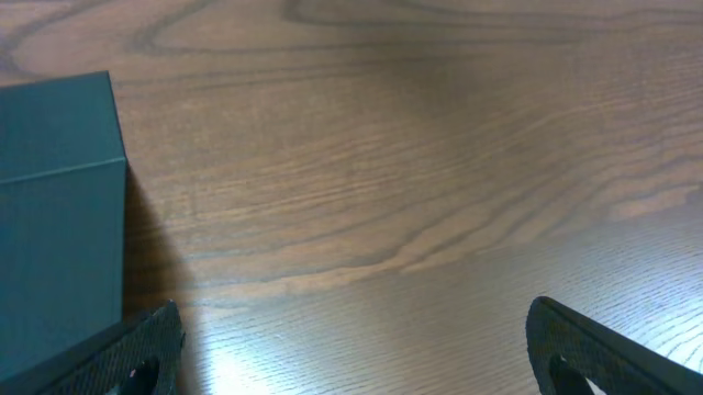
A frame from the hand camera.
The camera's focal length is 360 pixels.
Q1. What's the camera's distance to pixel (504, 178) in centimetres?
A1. 35

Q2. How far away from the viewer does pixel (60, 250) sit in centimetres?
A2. 26

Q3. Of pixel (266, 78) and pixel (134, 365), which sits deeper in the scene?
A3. pixel (266, 78)

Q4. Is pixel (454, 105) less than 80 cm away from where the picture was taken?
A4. Yes.

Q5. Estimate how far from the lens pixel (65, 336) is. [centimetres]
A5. 23

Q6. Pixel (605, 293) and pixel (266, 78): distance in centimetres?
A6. 40

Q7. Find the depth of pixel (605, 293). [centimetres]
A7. 36

